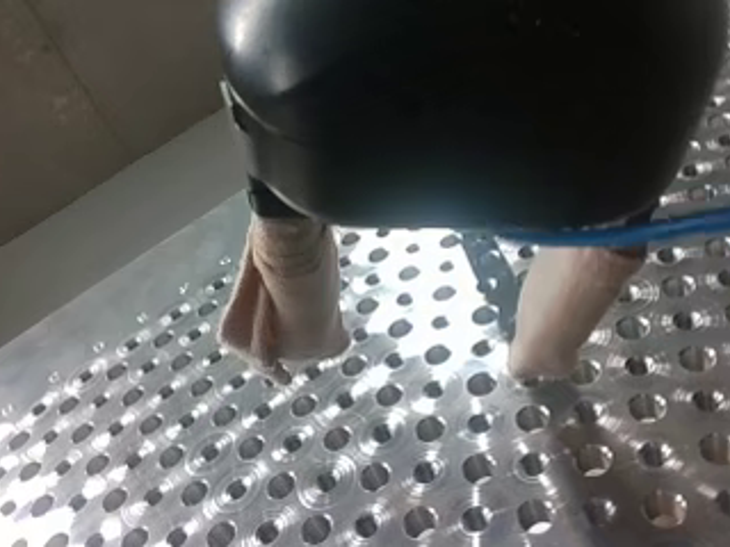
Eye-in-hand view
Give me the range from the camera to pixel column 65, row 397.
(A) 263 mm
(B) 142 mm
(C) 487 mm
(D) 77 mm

A

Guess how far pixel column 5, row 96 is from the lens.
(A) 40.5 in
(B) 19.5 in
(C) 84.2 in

C

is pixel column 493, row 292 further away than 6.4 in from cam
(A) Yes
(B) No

A

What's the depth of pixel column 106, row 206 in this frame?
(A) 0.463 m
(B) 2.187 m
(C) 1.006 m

B

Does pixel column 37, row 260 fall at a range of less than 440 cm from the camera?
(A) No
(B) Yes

B

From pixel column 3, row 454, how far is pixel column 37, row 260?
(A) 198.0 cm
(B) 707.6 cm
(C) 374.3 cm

A

